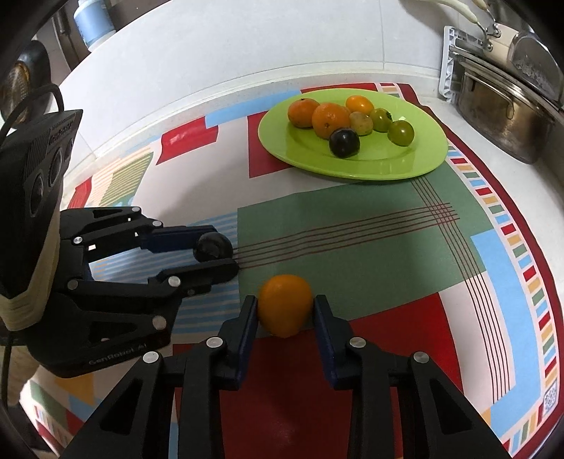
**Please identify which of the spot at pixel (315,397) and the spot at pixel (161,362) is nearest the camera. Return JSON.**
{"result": "spot at pixel (161,362)"}

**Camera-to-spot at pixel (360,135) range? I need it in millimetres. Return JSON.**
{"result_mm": 202}

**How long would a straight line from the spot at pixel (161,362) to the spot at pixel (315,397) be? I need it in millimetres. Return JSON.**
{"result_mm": 85}

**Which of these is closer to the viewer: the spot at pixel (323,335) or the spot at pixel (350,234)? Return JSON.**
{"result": "spot at pixel (323,335)"}

